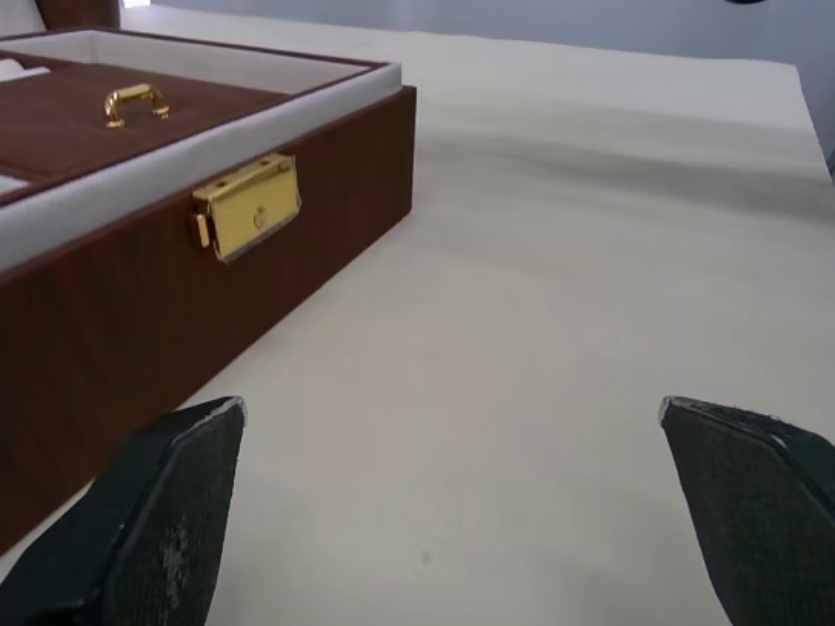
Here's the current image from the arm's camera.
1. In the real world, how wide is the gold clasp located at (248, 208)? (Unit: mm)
About 18 mm.
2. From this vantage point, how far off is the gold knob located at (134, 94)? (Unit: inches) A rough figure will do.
About 6 in.
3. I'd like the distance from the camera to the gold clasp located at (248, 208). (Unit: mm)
About 151 mm.
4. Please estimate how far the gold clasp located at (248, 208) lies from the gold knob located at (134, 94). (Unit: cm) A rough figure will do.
About 4 cm.
